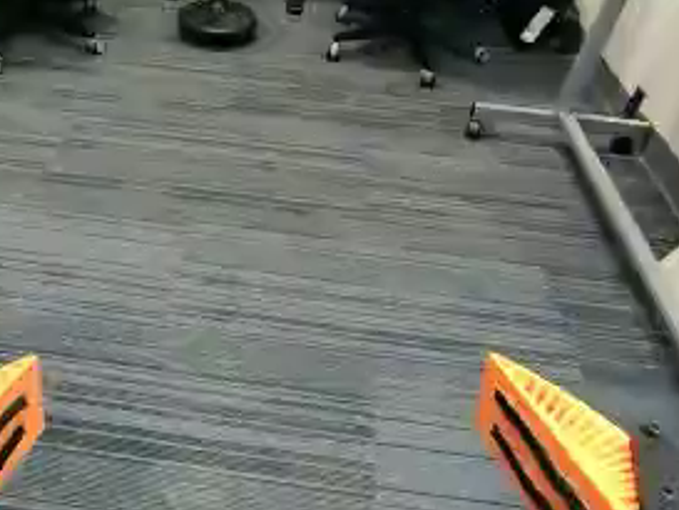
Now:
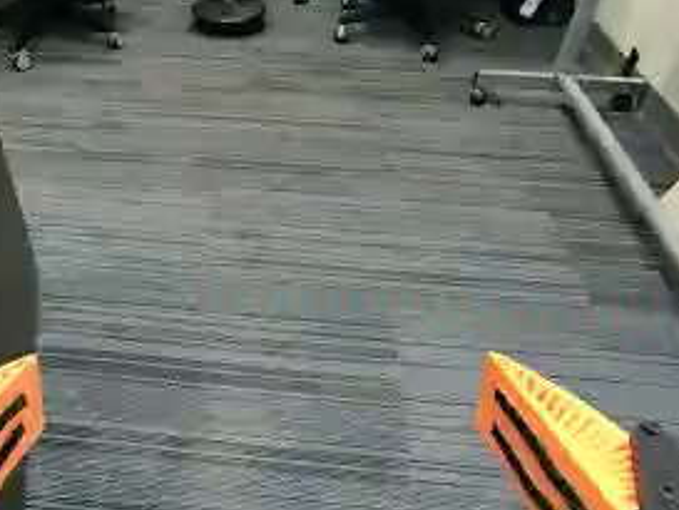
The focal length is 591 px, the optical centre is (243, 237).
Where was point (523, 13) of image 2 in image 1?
[525, 39]
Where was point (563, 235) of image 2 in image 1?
[555, 294]
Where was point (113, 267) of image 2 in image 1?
[72, 311]
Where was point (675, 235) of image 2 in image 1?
[674, 303]
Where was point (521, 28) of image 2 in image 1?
[521, 55]
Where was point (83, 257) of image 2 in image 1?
[42, 300]
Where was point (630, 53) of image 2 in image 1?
[634, 92]
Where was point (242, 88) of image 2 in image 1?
[226, 107]
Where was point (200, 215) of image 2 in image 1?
[171, 253]
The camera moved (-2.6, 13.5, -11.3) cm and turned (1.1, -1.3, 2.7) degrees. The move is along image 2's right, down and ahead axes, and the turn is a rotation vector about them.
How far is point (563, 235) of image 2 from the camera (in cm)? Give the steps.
Same point in image 1: (555, 294)
Lens distortion: small
Without the rotation = (555, 294) rotated by (-1.1, 1.3, -2.7) degrees = (576, 291)
Parallax in y = 291 - 235 = 56 px
Pixels from centre = 291 - 237 = 54 px
Depth = (focal length × move down - pixels from centre × move ahead) / parallax = (591 × 13.5 - 54 × (-11.3)) / 56 = (7978.5 - (-610.2)) / 56 = 8588.7 / 56 = 153.4 cm
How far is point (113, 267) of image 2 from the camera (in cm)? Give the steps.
Same point in image 1: (72, 311)
Lens distortion: small
Without the rotation = (72, 311) rotated by (-1.1, 1.3, -2.7) degrees = (90, 330)
Parallax in y = 330 - 267 = 63 px
Pixels from centre = 330 - 237 = 93 px
Depth = (focal length × move down - pixels from centre × move ahead) / parallax = (591 × 13.5 - 93 × (-11.3)) / 63 = (7978.5 - (-1050.9)) / 63 = 9029.4 / 63 = 143.3 cm
